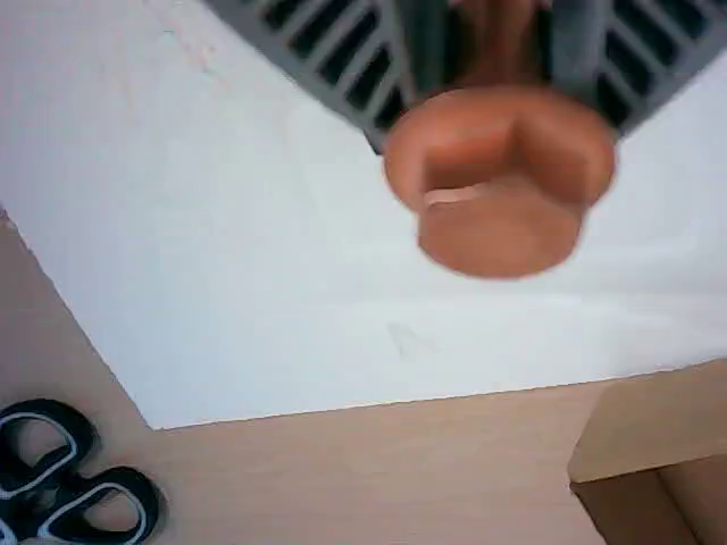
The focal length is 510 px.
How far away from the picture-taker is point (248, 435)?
23.0 centimetres

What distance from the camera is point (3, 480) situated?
210mm

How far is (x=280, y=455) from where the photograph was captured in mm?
231

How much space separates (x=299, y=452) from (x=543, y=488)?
10.7 centimetres

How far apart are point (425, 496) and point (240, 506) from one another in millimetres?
85

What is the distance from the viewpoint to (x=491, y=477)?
225mm

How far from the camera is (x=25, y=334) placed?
22.4 centimetres

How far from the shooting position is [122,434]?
0.231 m

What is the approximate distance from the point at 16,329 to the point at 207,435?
0.094m

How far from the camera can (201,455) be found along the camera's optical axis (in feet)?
0.768

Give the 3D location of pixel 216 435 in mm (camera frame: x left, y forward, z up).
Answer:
(66, 231, -74)

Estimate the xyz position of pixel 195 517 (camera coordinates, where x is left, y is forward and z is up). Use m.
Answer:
(0.076, 0.235, -0.112)

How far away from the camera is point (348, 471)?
0.231 meters

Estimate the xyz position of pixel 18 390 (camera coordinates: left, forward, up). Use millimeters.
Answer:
(153, 228, -53)

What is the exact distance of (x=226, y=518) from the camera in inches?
9.31
